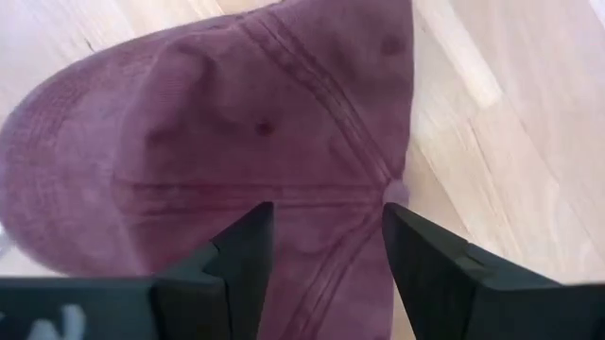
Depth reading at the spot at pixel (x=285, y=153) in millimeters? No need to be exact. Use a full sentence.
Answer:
Along the camera's viewing axis, the spot at pixel (x=285, y=153) is 151 millimeters out.
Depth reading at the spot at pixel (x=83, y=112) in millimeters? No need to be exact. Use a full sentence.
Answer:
Along the camera's viewing axis, the spot at pixel (x=83, y=112) is 145 millimeters out.
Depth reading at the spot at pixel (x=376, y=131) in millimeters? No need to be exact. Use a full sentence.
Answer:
Along the camera's viewing axis, the spot at pixel (x=376, y=131) is 153 millimeters out.
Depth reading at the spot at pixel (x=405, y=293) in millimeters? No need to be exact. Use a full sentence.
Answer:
Along the camera's viewing axis, the spot at pixel (x=405, y=293) is 91 millimeters out.
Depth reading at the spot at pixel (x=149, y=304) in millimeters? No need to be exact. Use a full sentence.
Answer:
Along the camera's viewing axis, the spot at pixel (x=149, y=304) is 34 millimeters out.
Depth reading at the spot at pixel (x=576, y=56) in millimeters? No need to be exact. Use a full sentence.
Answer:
Along the camera's viewing axis, the spot at pixel (x=576, y=56) is 140 millimeters out.
